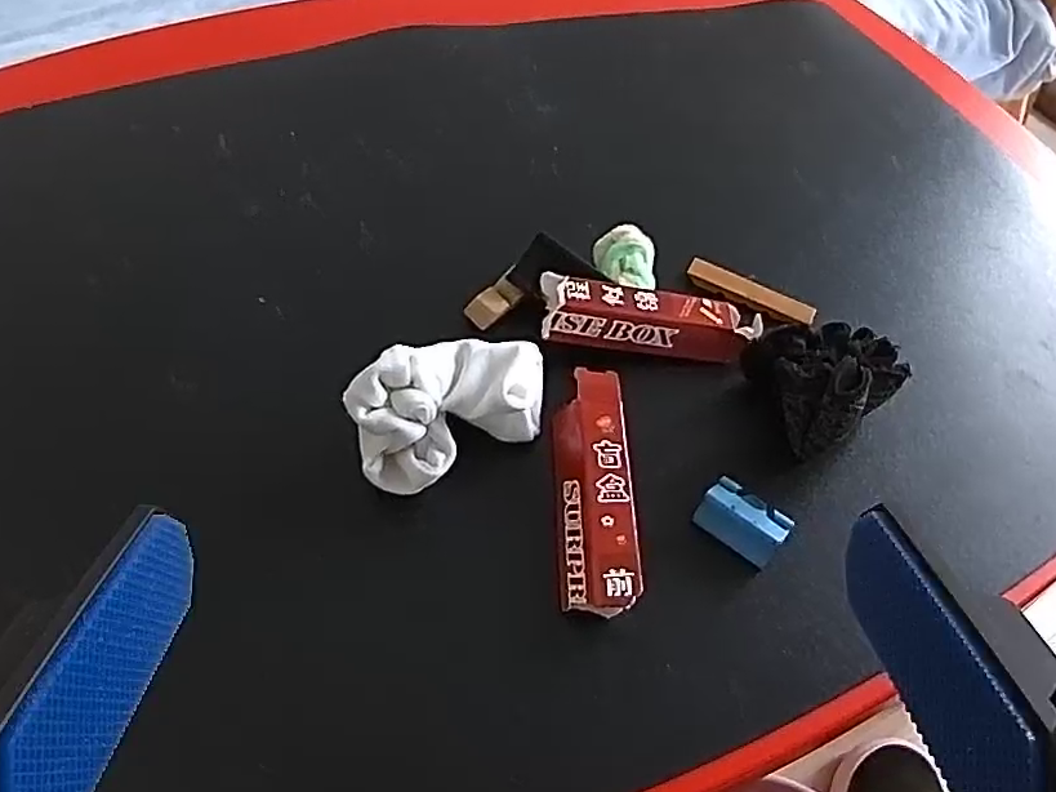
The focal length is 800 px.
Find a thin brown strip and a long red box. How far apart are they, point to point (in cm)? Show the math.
Thin brown strip: at (752, 293), depth ~ 34.4 cm
Long red box: at (597, 510), depth ~ 25.4 cm
Difference across the image ~ 10.6 cm
Depth difference = 34.4 - 25.4 = 9.0 cm
Total distance = sqrt(difference across the image**2 + depth difference**2) = sqrt(10.6**2 + 9.0**2) = 13.9 cm
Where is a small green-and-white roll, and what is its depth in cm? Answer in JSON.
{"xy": [629, 258], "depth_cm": 33.7}
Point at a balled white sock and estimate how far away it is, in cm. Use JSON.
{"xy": [440, 413], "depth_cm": 26.2}
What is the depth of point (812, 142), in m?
0.447
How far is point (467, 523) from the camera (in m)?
0.264
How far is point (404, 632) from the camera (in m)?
0.234
